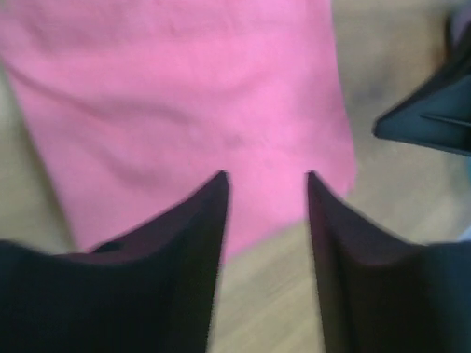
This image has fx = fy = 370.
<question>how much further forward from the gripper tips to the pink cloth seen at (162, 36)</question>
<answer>12.2 cm forward.</answer>
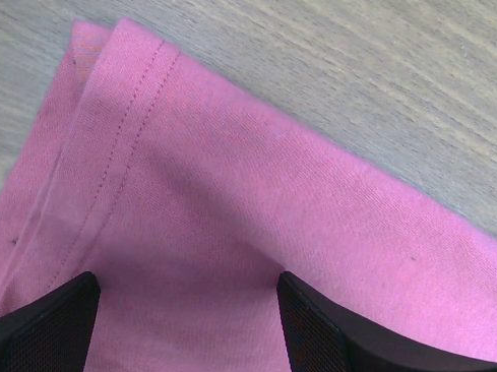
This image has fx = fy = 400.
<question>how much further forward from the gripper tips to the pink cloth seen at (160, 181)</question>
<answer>2.5 cm forward.</answer>
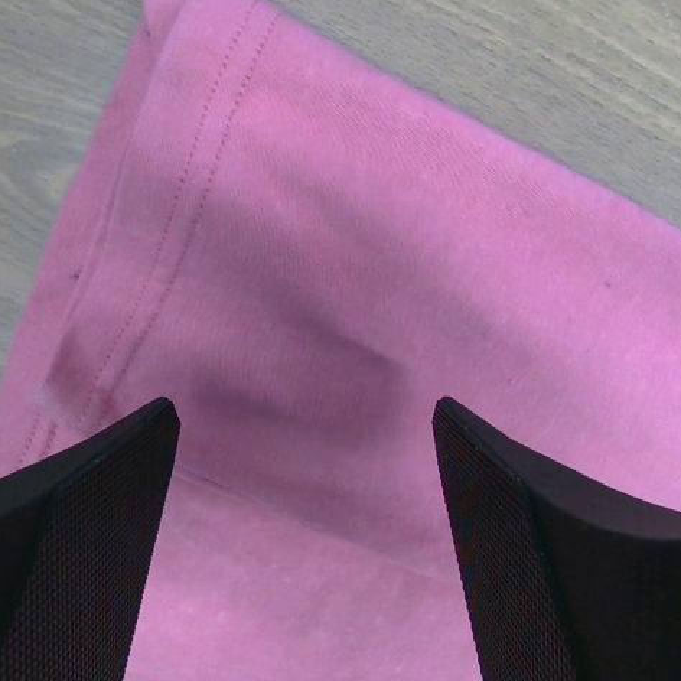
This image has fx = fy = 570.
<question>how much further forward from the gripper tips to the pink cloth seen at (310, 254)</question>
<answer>3.9 cm forward.</answer>
